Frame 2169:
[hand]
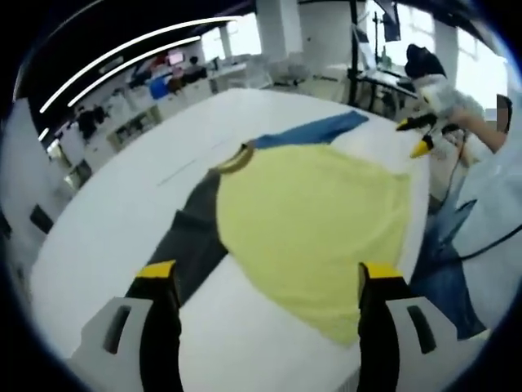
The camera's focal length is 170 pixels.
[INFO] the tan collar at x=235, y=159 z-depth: 42 centimeters
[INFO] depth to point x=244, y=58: 329 centimeters
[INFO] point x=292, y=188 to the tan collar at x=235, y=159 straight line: 17 centimeters
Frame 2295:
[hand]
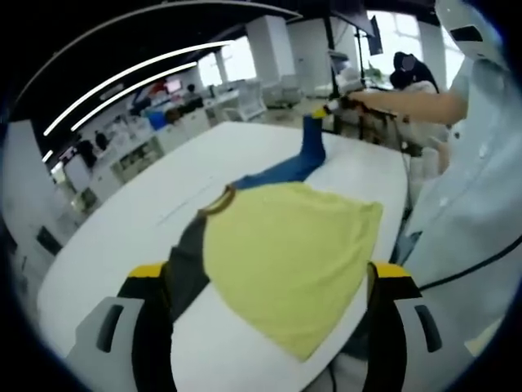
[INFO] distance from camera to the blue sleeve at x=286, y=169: 55 centimeters
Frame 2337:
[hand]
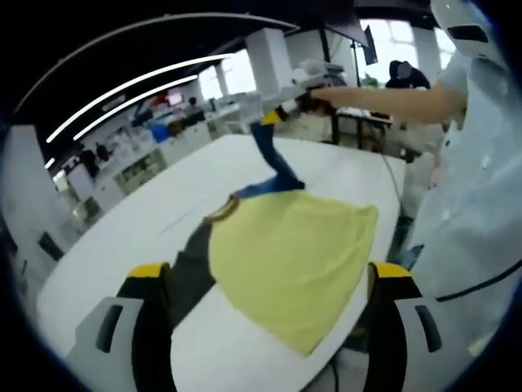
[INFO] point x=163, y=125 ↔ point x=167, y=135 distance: 17 centimeters
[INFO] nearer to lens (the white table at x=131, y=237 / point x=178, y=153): the white table at x=131, y=237
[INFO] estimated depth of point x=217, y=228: 46 centimeters
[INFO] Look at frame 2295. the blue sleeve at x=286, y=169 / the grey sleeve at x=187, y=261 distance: 39 centimeters
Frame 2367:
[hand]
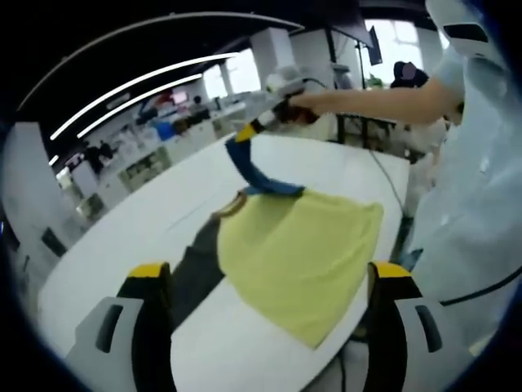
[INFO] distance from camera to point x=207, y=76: 455 centimeters
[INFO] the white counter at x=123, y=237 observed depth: 51 centimeters
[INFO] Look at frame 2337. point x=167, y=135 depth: 208 centimeters
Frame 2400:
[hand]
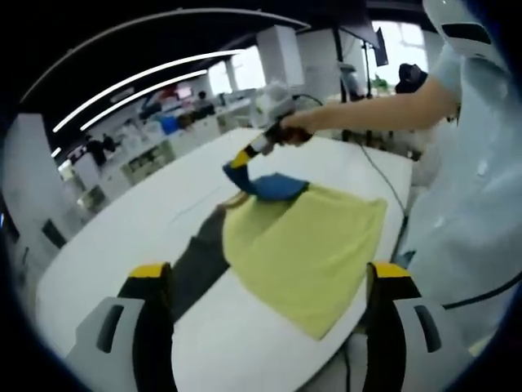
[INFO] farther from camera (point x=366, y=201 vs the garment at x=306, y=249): point x=366, y=201
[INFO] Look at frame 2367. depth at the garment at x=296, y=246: 36 centimeters
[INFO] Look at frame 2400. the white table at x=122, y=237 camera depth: 48 centimeters
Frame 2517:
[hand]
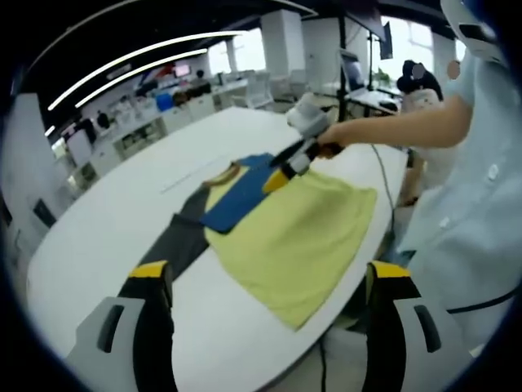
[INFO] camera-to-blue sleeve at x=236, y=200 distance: 43 centimeters
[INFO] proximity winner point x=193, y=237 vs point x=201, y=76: point x=193, y=237
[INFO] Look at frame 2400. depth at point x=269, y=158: 74 centimeters
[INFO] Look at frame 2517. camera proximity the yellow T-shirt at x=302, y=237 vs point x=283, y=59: the yellow T-shirt at x=302, y=237
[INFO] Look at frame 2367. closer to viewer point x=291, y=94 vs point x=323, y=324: point x=323, y=324
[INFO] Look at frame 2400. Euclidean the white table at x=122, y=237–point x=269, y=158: 71 centimeters
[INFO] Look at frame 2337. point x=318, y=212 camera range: 43 centimeters
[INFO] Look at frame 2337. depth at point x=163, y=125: 201 centimeters
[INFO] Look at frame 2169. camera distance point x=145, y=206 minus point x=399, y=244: 14 centimeters
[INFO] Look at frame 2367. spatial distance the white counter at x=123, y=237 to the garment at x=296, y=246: 68 centimeters
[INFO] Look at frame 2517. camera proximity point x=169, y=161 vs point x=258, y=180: point x=258, y=180
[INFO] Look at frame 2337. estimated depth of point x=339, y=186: 50 centimeters
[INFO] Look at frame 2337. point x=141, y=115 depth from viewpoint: 389 centimeters
